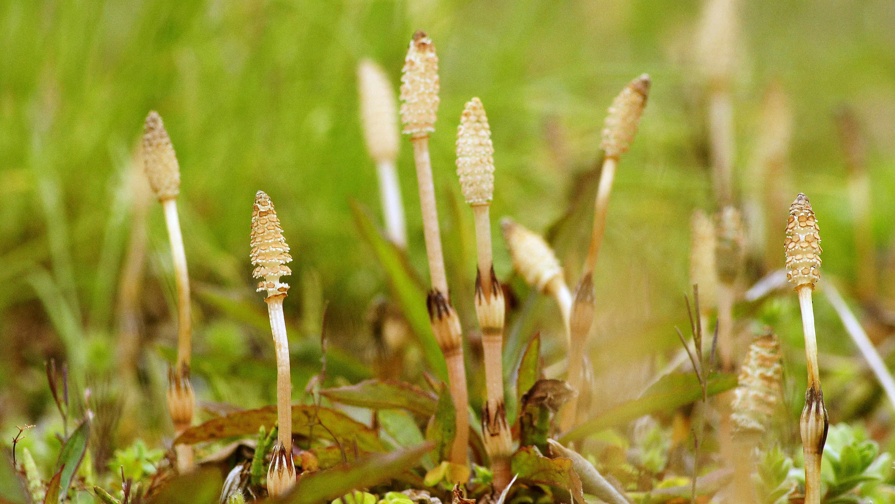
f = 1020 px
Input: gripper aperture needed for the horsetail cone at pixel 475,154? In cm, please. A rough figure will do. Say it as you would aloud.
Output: One centimetre
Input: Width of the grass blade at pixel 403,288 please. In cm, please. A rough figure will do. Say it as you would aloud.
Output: One centimetre
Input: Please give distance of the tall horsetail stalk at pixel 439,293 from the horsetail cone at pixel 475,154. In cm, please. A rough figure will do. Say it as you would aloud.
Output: Four centimetres
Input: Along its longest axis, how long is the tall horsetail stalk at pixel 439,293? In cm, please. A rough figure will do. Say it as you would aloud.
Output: Eleven centimetres
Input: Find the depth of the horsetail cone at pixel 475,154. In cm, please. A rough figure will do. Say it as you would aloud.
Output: Twenty-five centimetres
